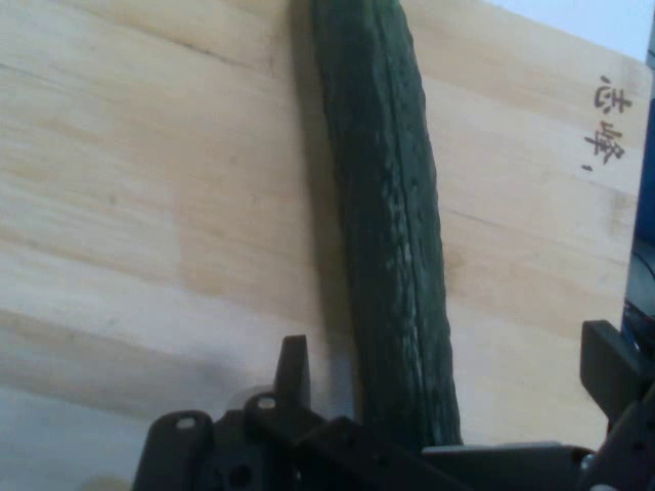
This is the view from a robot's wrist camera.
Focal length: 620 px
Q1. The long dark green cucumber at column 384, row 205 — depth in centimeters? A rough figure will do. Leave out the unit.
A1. 22

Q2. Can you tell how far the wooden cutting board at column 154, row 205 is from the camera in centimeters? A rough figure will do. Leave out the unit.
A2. 24

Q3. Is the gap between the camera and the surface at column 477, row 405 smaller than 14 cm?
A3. No.

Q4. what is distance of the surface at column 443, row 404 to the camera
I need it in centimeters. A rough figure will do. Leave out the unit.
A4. 21

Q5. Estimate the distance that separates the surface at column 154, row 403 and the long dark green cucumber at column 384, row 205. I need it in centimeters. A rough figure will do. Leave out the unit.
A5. 11

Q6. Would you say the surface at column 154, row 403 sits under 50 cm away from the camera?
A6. Yes.

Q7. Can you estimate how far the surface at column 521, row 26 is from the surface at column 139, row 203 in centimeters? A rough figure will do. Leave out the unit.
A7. 19

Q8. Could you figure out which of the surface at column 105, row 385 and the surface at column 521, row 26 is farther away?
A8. surface at column 521, row 26

